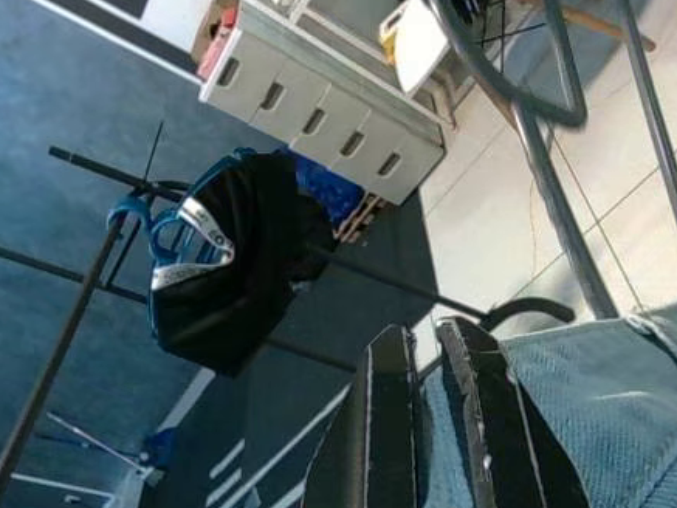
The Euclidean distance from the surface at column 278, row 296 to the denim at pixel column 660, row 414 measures 919 mm.
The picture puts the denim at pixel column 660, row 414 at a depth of 116 mm.
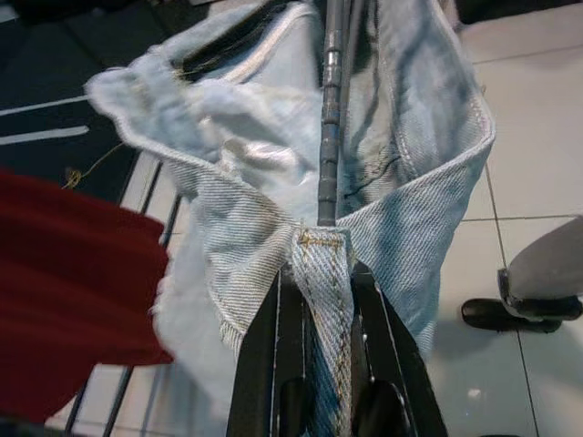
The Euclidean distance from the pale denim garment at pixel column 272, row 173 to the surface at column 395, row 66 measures 78 mm.
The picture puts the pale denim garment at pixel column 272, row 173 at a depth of 168 mm.
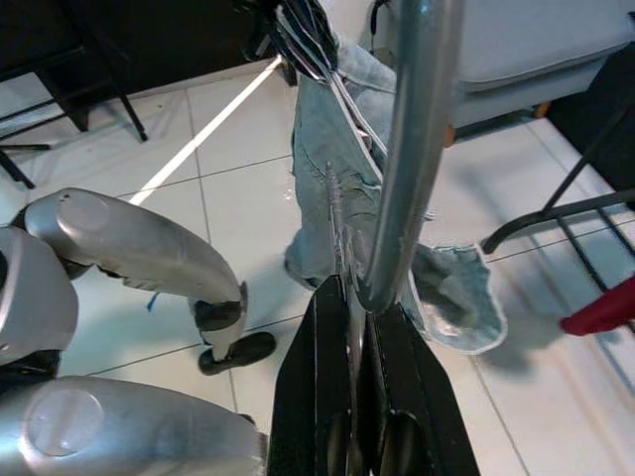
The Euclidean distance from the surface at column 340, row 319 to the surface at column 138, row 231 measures 381 mm.
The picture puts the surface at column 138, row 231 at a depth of 411 mm.
